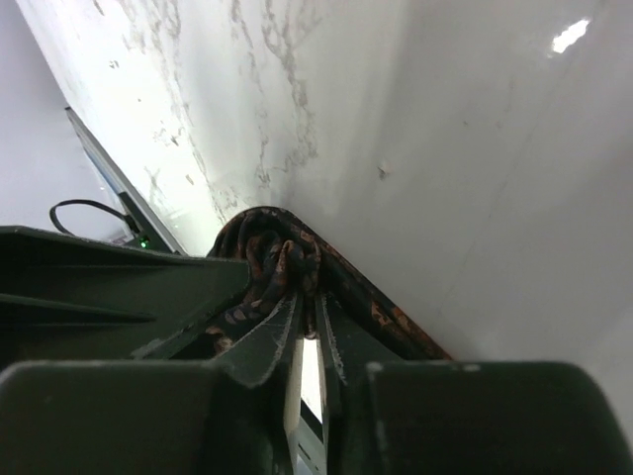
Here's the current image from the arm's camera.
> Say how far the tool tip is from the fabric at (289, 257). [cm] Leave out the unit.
2
